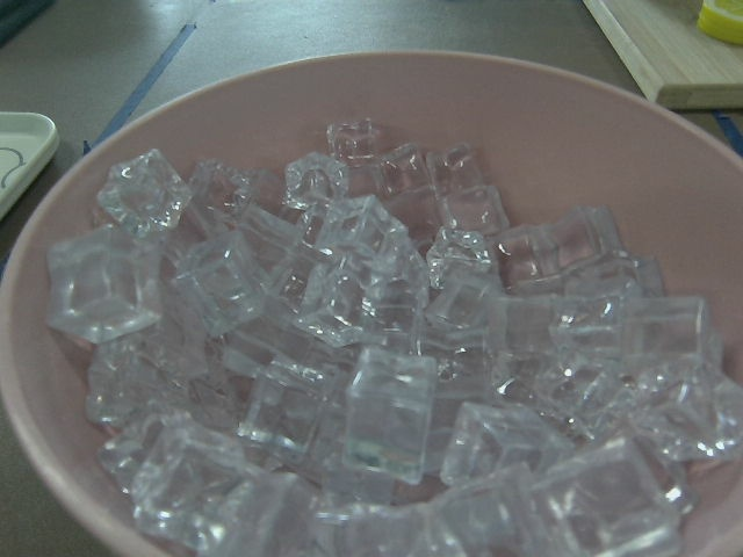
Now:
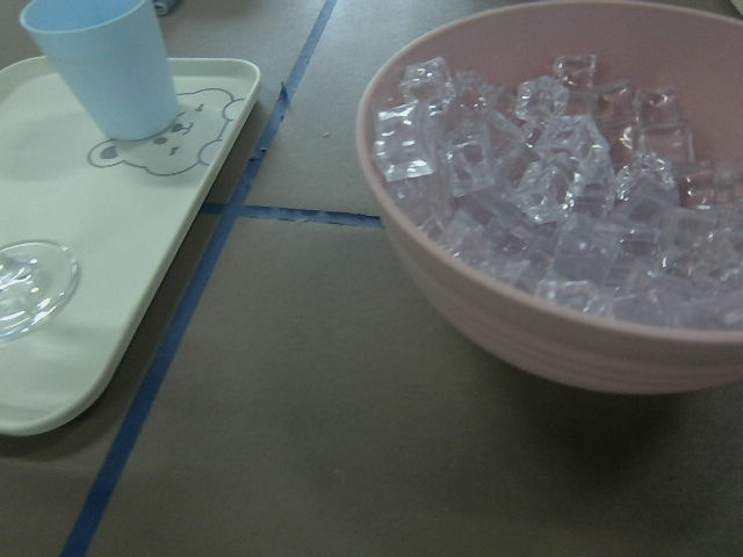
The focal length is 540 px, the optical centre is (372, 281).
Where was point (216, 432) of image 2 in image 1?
out of view
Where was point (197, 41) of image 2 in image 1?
[9, 87]
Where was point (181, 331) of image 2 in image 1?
out of view
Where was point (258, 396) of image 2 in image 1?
out of view
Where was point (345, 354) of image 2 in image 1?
[54, 540]
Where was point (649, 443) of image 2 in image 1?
out of view
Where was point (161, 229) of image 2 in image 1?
out of view
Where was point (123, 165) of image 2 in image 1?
out of view
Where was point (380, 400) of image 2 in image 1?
out of view
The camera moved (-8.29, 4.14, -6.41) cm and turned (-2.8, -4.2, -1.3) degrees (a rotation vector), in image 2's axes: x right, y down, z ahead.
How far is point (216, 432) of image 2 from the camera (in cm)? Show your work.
Same point in image 1: out of view, so can't triangulate
Estimated depth: about 23.5 cm
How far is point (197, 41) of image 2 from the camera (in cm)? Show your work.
Same point in image 1: (9, 87)
Lens distortion: small
With the camera's turn undone = (9, 87) rotated by (2.8, 4.2, 1.3) degrees = (62, 59)
Parallax in x = 62 - 197 = -135 px
Pixels from centre = 62 - 372 = -310 px
Depth = (focal length * move right - pixels from centre * move ahead) / parallax = (540 * (-8.29) - (-310) * (-6.41)) / (-135) = (-4476.6 - 1987.1) / (-135) = -6463.7 / (-135) = 47.9 cm
